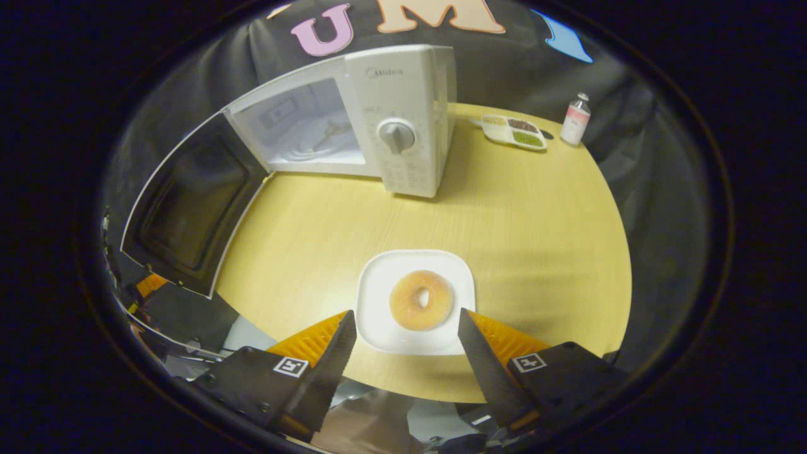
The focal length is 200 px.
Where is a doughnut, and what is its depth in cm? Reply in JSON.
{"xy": [418, 319], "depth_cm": 18.9}
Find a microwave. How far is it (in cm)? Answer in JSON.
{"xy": [312, 122], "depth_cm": 43.4}
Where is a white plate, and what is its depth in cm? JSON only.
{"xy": [393, 263], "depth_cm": 24.9}
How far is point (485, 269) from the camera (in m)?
0.229
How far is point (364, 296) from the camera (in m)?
0.232
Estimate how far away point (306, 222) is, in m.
0.315
